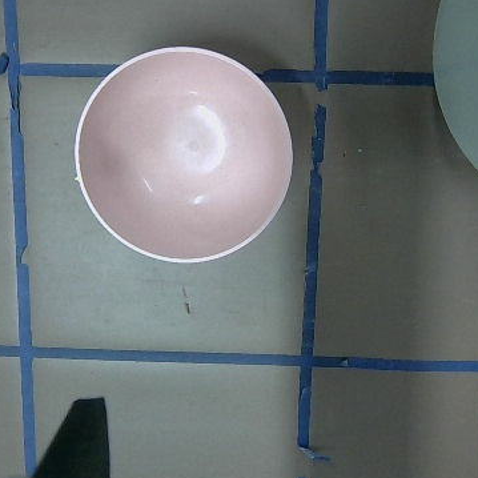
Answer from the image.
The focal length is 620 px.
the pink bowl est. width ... 0.149 m
